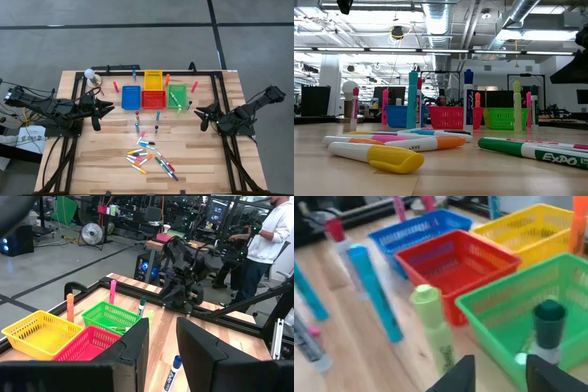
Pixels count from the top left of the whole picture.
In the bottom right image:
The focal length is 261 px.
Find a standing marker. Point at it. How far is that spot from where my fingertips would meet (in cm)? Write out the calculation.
Where the fingertips would meet: pixel (500, 362), depth ≈ 10.9 cm
Standing marker: pixel (547, 333), depth ≈ 14.3 cm
Forward = object depth − fingertip depth = 14.3 − 10.9 = 3.4 cm
Right of the fingertips ≈ 2.9 cm
Down from the fingertips ≈ -1.0 cm
Total distance = √(forward² + right² + down²) = √(3.4² + 2.9² + (-1.0)²) = 4.6 cm
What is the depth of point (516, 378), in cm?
23.0
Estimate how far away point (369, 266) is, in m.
0.252
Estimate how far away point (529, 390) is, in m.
0.099
